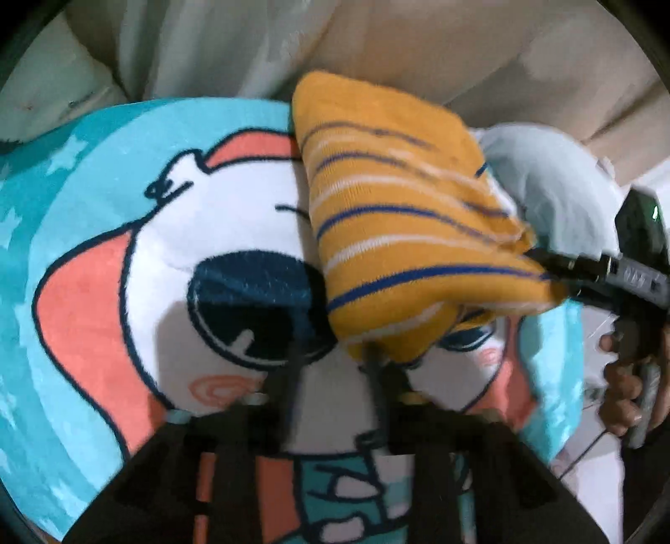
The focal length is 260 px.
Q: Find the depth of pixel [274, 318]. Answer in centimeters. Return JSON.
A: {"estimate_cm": 15.9}
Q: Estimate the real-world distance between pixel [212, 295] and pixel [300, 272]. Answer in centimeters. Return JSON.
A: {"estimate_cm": 6.0}
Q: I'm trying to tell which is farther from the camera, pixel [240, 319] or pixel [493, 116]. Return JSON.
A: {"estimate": "pixel [493, 116]"}
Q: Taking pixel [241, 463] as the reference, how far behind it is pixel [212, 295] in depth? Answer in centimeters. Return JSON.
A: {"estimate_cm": 9.5}
